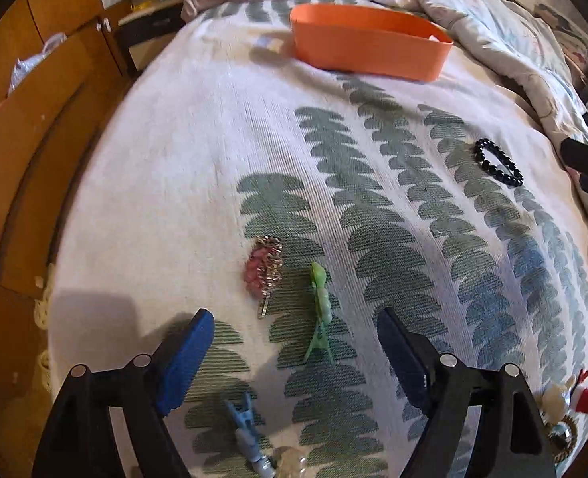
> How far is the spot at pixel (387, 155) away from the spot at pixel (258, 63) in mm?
190 mm.
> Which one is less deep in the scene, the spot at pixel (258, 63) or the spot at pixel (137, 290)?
The spot at pixel (137, 290).
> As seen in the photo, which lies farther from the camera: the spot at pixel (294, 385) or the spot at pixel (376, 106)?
The spot at pixel (376, 106).
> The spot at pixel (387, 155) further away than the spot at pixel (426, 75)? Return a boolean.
False
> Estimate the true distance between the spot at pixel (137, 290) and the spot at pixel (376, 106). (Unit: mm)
250 mm.
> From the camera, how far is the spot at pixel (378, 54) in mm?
207 mm.
